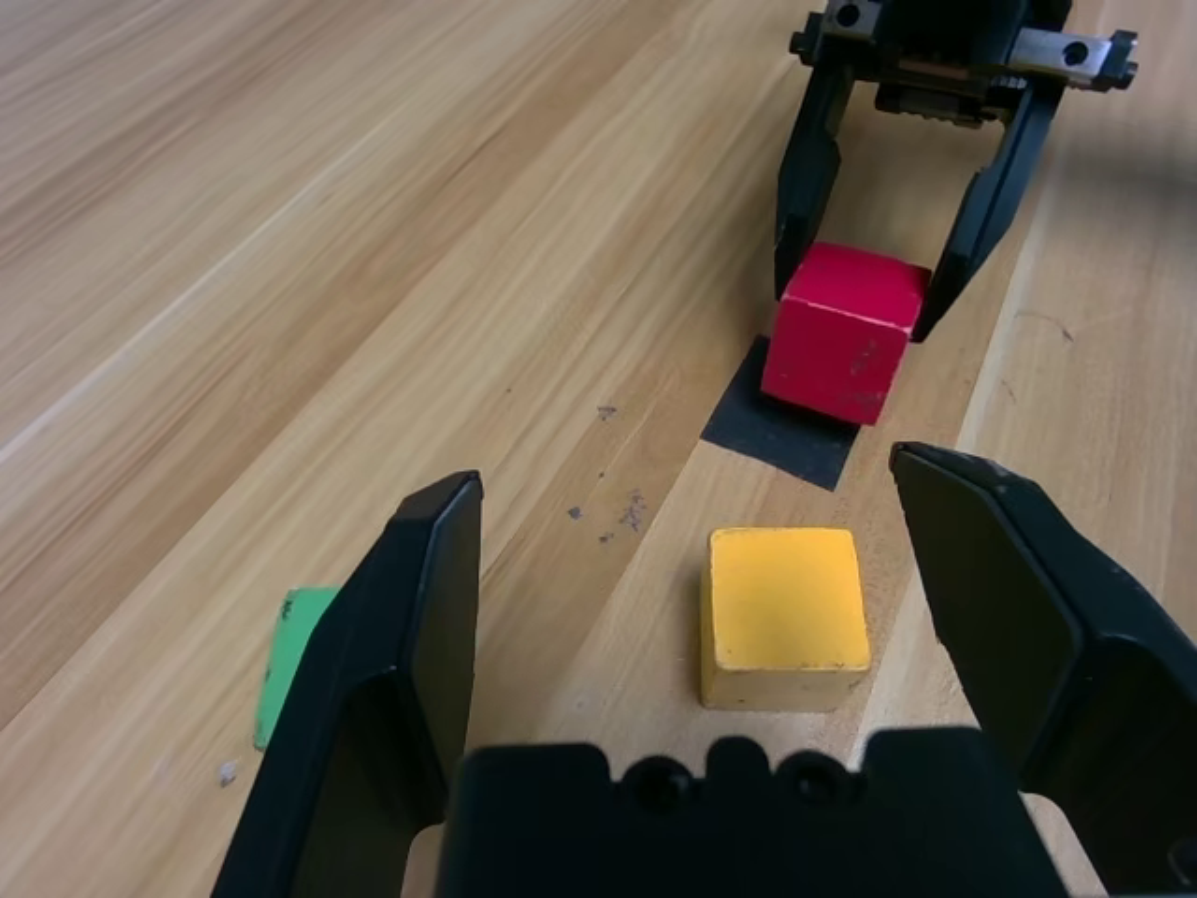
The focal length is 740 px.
Prompt: Suppose a robot labels objects in order along a horizontal pass, and the red block @ (850, 304) gets an earlier label than the green block @ (305, 603). Did it start at the right or left?
Response: Right

Prompt: Suppose a detector swapped the horizontal pixel positions of the red block @ (850, 304) and the green block @ (305, 603), with x growing rightward. Would the x-value it gives the green block @ (305, 603) be too small or too large?
Response: Too large

Prompt: Suppose the image is a map with north at the top. Is the green block @ (305, 603) north of the red block @ (850, 304)?
Response: No

Prompt: If a scanner read this picture from top to bottom, which of the yellow block @ (782, 607) or the red block @ (850, 304) would get scanned last?
Response: The yellow block

